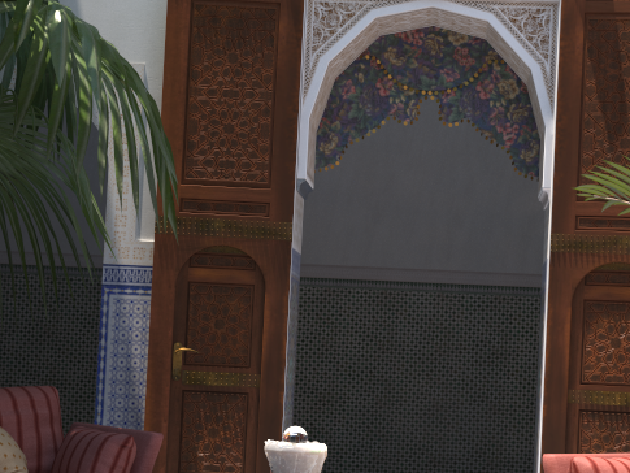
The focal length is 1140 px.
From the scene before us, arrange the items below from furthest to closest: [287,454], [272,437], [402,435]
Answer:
[402,435] > [272,437] > [287,454]

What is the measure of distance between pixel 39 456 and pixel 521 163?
247 centimetres

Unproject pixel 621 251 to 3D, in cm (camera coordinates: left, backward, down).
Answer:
(-126, -462, 6)

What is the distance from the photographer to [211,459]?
473 centimetres

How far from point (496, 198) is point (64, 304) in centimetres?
301

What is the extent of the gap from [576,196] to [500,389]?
9.75 ft

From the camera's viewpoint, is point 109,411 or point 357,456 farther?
point 357,456

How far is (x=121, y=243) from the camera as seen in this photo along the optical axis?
196 inches

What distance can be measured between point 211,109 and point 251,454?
4.78 ft

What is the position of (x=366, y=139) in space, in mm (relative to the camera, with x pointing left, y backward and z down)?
(-354, -7735, -643)

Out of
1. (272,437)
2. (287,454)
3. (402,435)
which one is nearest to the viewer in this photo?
(287,454)

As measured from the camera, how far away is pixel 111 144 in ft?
16.5

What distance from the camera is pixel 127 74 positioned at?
394 centimetres

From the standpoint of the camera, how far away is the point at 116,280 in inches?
195

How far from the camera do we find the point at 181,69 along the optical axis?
16.2ft

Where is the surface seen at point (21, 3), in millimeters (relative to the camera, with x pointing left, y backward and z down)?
(858, -3503, -678)

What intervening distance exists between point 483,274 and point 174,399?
10.7 feet

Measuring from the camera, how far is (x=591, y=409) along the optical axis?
4584 mm

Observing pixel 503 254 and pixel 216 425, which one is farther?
pixel 503 254

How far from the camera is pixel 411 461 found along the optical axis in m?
7.43

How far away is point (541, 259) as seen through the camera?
24.6ft

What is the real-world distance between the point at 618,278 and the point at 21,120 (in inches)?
96.0
